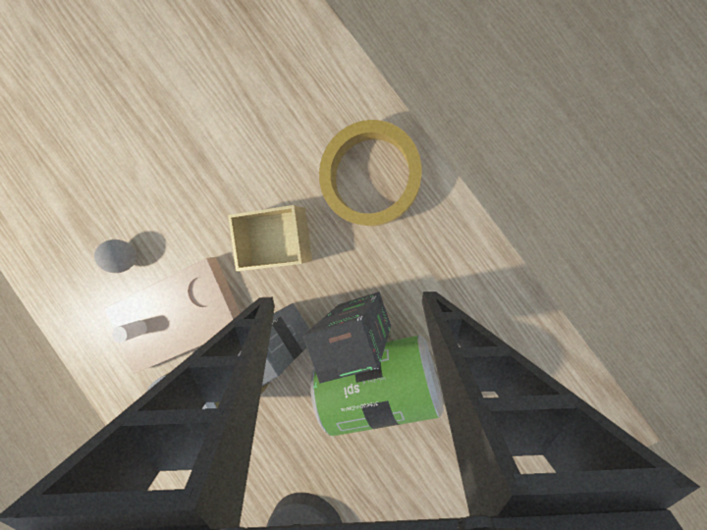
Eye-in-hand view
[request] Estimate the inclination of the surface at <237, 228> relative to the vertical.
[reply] 1 degree.
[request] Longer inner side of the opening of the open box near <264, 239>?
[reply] 6.6 centimeters.
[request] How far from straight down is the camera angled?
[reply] 12 degrees.
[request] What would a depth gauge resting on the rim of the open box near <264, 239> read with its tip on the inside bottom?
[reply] 3.1 centimeters.
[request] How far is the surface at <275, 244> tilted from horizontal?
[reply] 0 degrees.
